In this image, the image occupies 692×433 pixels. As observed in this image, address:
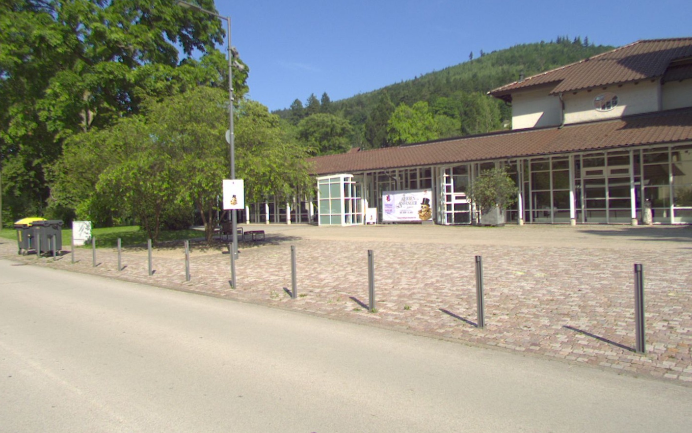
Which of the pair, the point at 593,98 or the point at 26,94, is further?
the point at 26,94

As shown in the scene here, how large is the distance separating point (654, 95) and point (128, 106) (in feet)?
88.6

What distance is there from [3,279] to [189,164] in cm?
603

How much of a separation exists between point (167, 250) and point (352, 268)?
34.0 feet

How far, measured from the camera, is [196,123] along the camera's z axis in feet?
53.4

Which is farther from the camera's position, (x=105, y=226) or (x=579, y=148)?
(x=105, y=226)

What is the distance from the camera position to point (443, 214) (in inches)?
1044

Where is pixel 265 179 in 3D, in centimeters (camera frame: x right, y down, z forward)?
(-271, -118, 1615)

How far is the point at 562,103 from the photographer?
27185 mm

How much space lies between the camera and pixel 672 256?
37.4 ft

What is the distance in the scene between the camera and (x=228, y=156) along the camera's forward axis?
16610 mm

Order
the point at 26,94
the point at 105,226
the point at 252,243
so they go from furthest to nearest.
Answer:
the point at 26,94
the point at 105,226
the point at 252,243

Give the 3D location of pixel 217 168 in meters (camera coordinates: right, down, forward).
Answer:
(-4.16, -1.53, 15.58)

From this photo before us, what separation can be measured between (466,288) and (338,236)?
45.3 feet

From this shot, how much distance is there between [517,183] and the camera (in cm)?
2596

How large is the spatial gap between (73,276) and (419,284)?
31.5 feet

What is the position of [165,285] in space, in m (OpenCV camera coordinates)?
(-4.01, 1.48, 10.67)

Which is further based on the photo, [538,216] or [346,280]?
[538,216]

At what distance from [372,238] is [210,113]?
8.43 meters

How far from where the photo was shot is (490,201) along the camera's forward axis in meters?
23.7

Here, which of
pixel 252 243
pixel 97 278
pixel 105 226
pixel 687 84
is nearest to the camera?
pixel 97 278

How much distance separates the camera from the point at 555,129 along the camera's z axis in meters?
27.4

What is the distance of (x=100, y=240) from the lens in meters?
23.3
